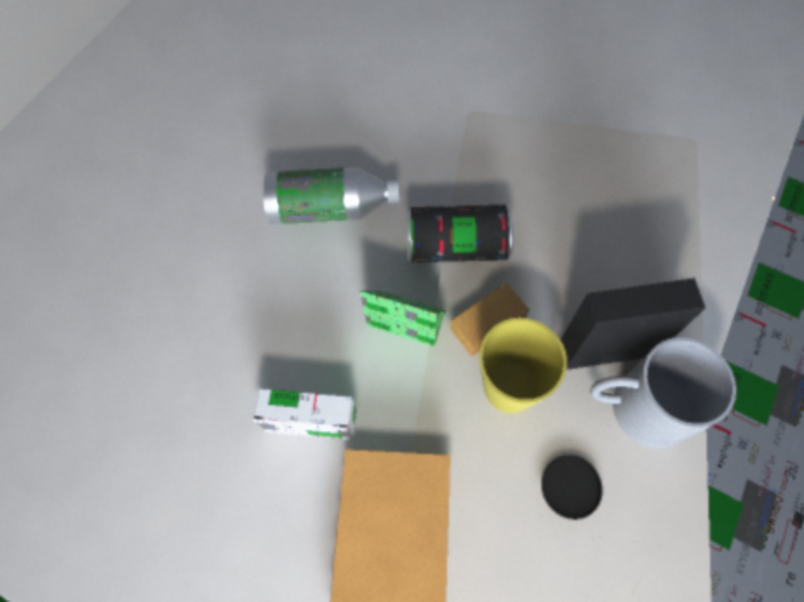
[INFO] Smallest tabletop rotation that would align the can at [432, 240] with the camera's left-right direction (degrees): 1
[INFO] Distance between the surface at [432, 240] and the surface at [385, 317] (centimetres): 10.3
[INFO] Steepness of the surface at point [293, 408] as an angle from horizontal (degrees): 0
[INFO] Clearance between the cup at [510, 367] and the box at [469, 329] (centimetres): 1.8
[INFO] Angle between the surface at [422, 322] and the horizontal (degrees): 90
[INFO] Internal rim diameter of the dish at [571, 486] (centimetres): 6.1
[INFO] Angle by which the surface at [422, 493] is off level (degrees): 0
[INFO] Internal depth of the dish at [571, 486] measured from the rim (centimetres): 0.8
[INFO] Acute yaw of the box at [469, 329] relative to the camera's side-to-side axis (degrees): 35
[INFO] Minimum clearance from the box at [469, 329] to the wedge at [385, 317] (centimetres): 1.1
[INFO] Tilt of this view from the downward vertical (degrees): 22
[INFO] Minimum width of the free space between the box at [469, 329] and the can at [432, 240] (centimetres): 2.9
